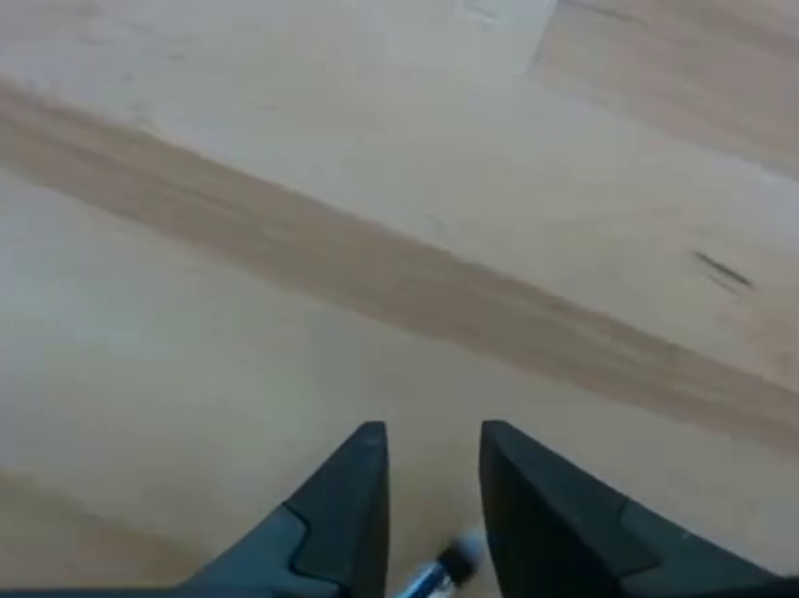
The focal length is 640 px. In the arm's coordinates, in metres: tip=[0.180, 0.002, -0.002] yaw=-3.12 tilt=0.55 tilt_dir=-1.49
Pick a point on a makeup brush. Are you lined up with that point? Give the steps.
Makeup brush: at (423, 587)
Going straight down, the gripper lands at: (442, 454)
Offset right in the picture ≈ -0.004 m
Offset up in the picture ≈ -0.024 m
Picture right, in the arm's axes = (cos(yaw), sin(yaw)) = (cos(-3.12), sin(-3.12)) = (-1.000, -0.022)
Picture up, in the arm's axes = (-sin(yaw), cos(yaw)) = (0.022, -1.000)
Move = offset right × picture right + offset up × picture up = -0.004 × (-1.000, -0.022) + (-0.024) × (0.022, -1.000) = (0.003, 0.024) m
Goal = tip + move = (0.180, 0.002) + (0.003, 0.024) = (0.183, 0.026) m
Length of the move = √(0.003² + 0.024²) = 0.024 m
Lined up (within 0.02 m)? 0.024 ≥ 0.02, so no
